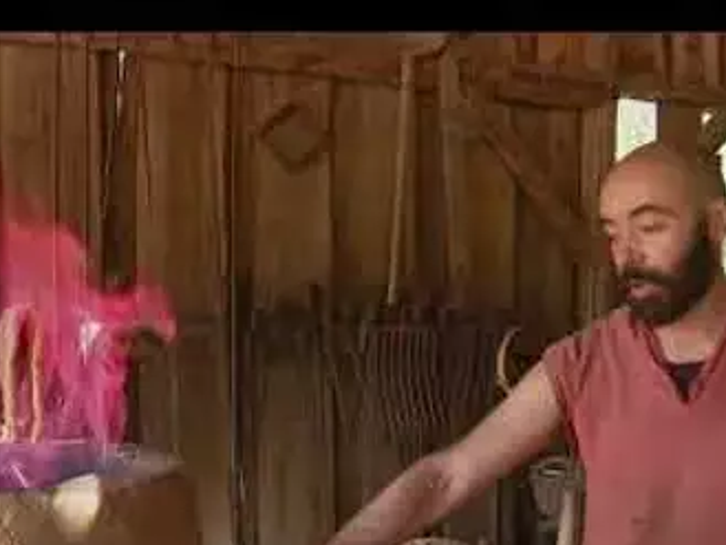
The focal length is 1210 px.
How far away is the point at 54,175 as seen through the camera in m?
2.22

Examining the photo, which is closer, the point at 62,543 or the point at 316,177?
the point at 62,543

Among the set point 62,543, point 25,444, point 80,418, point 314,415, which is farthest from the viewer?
point 314,415

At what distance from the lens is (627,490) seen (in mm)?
1602

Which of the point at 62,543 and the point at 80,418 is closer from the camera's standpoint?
the point at 62,543

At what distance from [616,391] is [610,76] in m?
1.36

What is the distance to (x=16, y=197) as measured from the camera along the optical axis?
2.18 metres

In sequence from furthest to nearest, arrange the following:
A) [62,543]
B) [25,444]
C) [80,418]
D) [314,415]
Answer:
[314,415], [80,418], [25,444], [62,543]

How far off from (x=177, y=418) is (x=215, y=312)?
8.8 inches

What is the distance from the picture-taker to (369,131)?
2592 millimetres

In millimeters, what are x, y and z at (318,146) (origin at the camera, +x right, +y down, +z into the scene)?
(-92, -263, 2524)

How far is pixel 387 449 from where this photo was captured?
2601 millimetres

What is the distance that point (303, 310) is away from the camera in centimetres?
250

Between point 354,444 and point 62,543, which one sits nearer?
point 62,543

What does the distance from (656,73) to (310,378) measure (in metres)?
1.12

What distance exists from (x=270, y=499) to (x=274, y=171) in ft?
2.24

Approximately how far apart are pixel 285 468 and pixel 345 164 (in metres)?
0.66

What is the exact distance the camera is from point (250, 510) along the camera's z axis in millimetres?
2486

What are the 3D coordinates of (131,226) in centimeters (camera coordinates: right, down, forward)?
(-45, -9, 232)

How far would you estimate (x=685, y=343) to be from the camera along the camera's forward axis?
162cm

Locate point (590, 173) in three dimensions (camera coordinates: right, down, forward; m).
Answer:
(0.53, -0.23, 2.82)

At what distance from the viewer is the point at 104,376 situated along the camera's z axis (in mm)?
2264

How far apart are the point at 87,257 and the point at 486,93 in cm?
97
